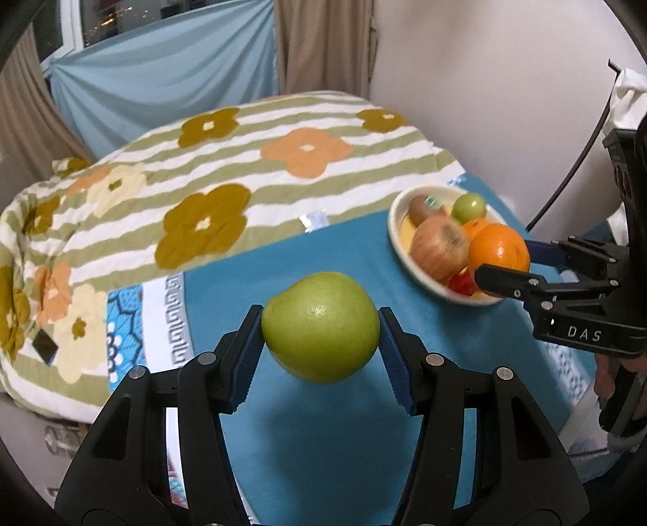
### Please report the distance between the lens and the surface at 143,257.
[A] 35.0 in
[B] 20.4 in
B

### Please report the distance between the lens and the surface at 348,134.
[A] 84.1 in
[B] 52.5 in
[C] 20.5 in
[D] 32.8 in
D

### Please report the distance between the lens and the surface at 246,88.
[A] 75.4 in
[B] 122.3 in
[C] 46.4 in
C

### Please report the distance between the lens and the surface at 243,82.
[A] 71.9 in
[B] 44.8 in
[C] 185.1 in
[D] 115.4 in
B

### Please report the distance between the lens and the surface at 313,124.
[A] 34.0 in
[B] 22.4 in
A

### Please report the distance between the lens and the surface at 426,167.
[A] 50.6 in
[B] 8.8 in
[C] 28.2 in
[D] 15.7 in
C

